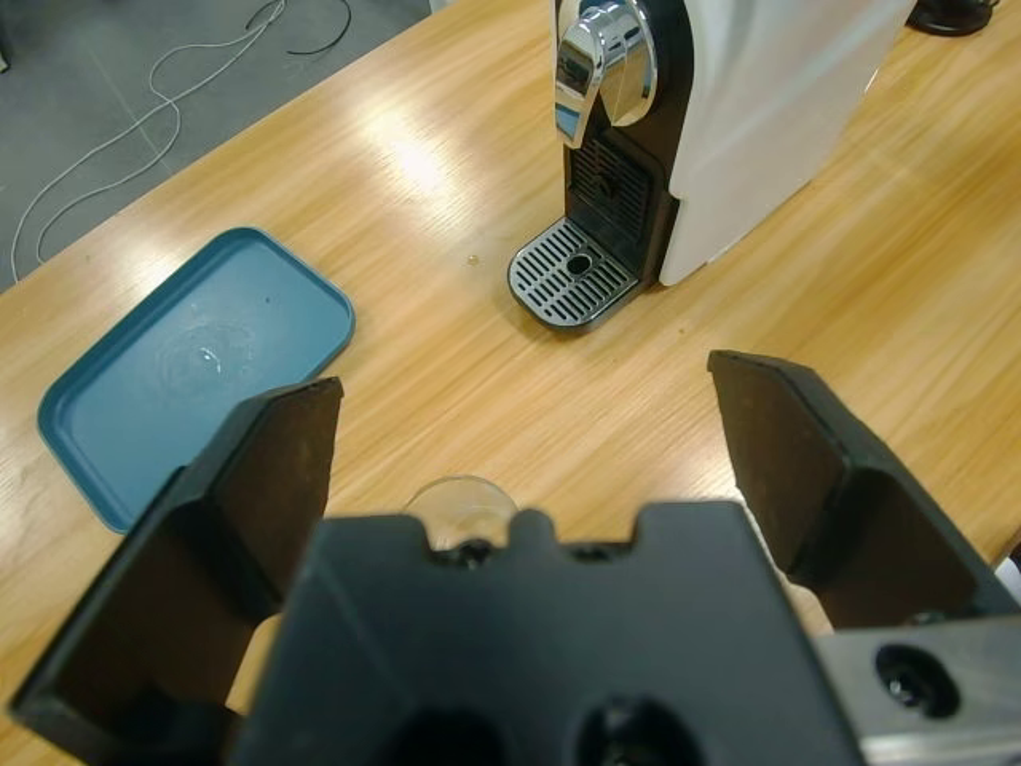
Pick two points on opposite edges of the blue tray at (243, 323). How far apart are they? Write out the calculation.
Real span ≈ 24.2 cm
Edges: (65, 470), (308, 270)
Apparent span = √((308 - 65)² + (470 - 270)²) = 315 px
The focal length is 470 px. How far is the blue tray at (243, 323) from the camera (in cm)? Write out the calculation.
Depth = focal length · real span / apparent span = 470 · 24.2 / 315 = 36.1 cm
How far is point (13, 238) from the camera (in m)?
1.530
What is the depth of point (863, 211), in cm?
37.9
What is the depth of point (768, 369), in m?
0.095
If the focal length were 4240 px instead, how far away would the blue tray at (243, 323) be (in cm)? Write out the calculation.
Depth = focal length · real span / apparent span = 4240 · 24.2 / 315 = 325.7 cm
